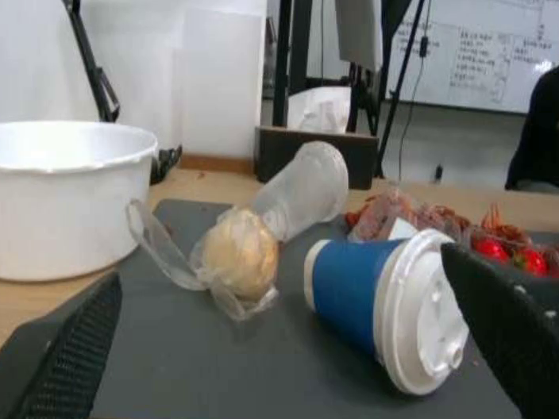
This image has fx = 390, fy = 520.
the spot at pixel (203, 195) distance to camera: 643 mm
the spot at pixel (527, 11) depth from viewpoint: 2566 mm
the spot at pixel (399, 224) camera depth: 483 mm
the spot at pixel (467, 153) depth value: 2941 mm
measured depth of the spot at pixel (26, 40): 749 mm
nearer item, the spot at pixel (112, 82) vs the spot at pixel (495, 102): The spot at pixel (112, 82)
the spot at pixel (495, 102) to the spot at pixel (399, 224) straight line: 2580 mm
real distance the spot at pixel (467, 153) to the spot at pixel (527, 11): 740 mm
